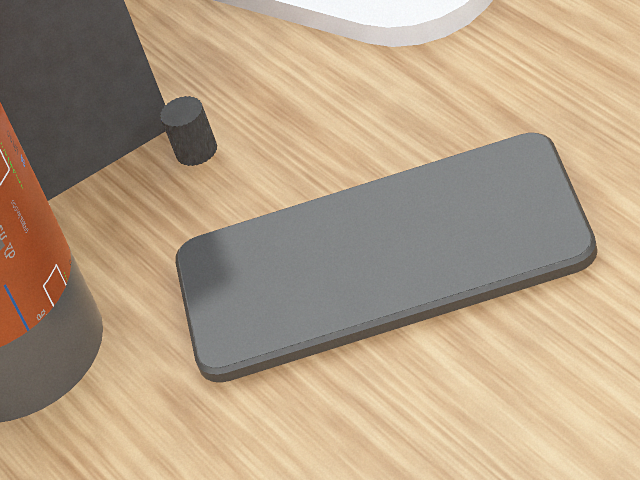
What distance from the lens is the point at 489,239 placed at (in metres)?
0.74

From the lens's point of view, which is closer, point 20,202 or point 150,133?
point 20,202

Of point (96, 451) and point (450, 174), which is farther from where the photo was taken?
point (450, 174)

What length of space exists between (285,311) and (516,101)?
144 millimetres

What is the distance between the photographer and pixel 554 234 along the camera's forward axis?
28.84 inches

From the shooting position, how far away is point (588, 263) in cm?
72.5

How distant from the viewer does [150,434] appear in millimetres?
722

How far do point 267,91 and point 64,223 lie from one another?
108mm

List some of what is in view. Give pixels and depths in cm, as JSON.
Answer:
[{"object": "phone", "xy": [381, 256], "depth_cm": 74.6}]

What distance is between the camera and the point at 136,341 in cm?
75.7

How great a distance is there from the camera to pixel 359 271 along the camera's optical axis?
2.438 feet

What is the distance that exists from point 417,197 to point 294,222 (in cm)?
5.1

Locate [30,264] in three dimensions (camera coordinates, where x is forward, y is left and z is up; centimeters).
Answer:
(70.6, 10.8, -0.9)

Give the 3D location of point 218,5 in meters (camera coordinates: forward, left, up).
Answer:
(0.895, 0.048, 0.111)

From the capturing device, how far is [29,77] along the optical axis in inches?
31.01

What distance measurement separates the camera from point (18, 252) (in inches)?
27.50

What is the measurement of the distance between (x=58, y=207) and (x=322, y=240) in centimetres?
13.2

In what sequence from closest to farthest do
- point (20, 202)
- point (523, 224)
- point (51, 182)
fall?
point (20, 202) < point (523, 224) < point (51, 182)
